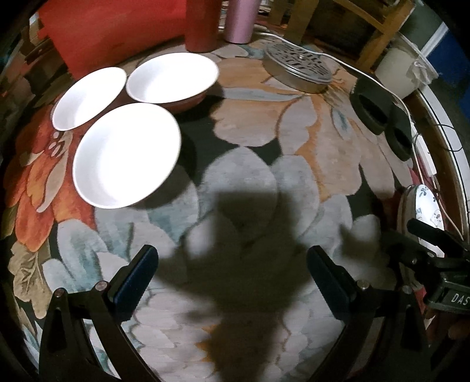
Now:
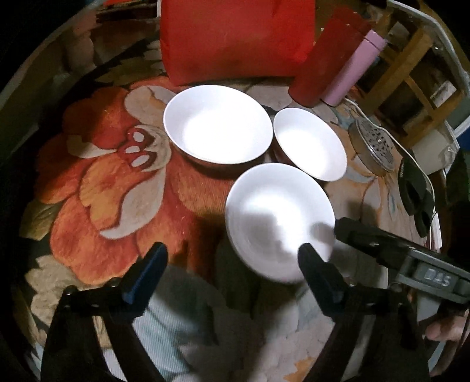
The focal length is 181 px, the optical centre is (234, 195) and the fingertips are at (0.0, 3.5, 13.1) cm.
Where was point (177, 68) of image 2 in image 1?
[76, 72]
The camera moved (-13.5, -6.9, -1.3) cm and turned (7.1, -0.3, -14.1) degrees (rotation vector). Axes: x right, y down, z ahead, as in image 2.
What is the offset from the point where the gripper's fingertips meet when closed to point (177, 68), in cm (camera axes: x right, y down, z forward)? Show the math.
Same point in image 1: (76, 72)
Lens distortion: too large to triangulate
Depth ≈ 21.4 cm
Right of the camera ≈ -8.6 cm
Down from the camera ≈ -19.2 cm
Offset = (right, down, depth) − fingertips = (-8.6, -19.2, 21.4) − (0.0, 3.5, 13.1) = (-8.6, -22.7, 8.3) cm
Between the fingers? no
